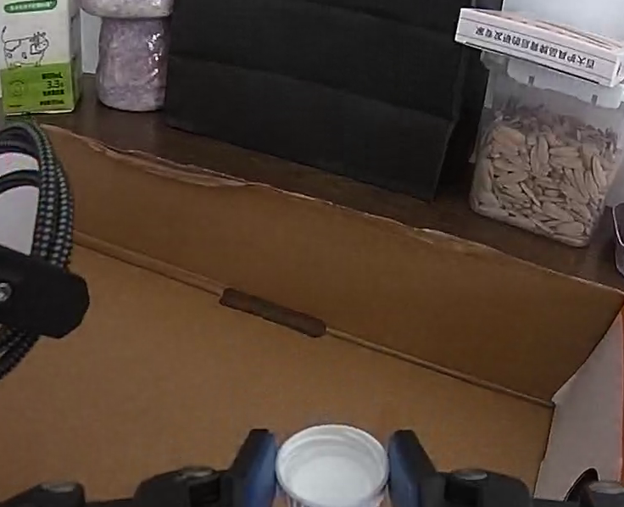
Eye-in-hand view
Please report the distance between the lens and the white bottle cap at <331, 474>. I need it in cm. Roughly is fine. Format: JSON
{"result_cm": 14}
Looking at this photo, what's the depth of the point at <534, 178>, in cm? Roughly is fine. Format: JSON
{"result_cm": 42}
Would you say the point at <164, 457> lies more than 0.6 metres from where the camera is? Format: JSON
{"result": false}
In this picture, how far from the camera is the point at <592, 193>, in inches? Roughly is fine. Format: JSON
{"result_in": 16}
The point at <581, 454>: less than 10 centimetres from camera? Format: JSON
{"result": false}
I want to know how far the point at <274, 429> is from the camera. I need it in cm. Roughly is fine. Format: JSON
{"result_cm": 25}
